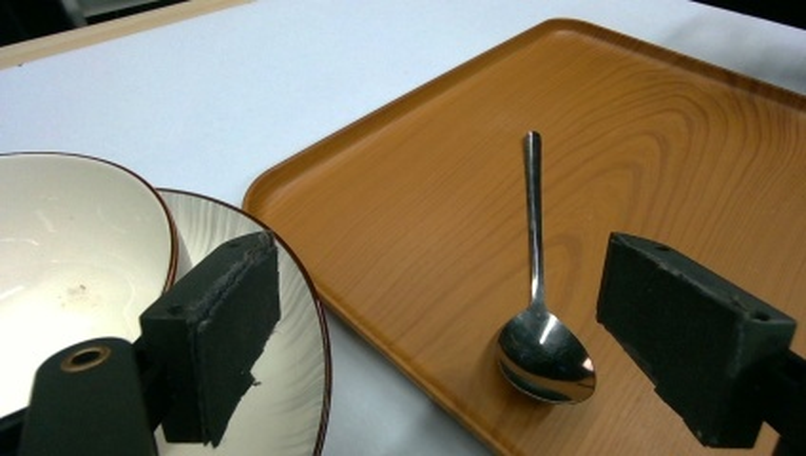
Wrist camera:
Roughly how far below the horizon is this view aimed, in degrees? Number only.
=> 48
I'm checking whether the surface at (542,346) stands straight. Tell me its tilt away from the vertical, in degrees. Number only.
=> 68
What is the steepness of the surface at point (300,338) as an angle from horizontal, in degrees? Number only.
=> 48
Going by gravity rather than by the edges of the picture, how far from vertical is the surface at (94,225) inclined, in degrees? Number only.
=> 24
